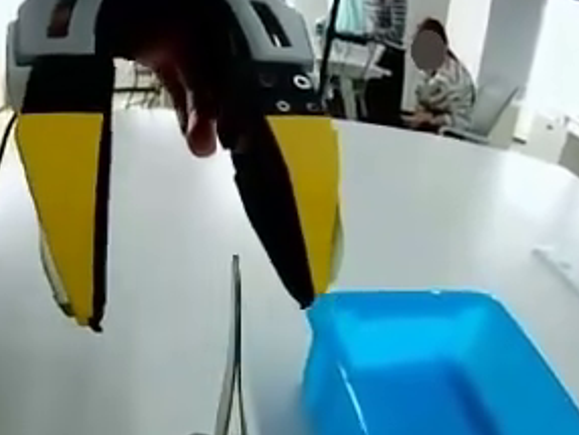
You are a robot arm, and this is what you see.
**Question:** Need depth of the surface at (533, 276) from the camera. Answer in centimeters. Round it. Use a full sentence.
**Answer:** Seen from the camera, the surface at (533, 276) lies at a depth of 39 centimeters.

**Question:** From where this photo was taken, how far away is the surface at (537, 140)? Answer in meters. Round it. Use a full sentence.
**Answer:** The surface at (537, 140) has a depth from the camera of 2.91 meters.

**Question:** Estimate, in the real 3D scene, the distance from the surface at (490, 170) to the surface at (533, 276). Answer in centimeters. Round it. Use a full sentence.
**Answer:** The segment joining the surface at (490, 170) and the surface at (533, 276) has a length of 37 centimeters.

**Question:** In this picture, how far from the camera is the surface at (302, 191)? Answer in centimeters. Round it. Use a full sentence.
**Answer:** Looking through the camera, the surface at (302, 191) is about 11 centimeters away.

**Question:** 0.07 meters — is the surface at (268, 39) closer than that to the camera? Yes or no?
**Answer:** No

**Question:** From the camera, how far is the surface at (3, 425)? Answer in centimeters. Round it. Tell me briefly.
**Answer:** The surface at (3, 425) is at a depth of 15 centimeters.

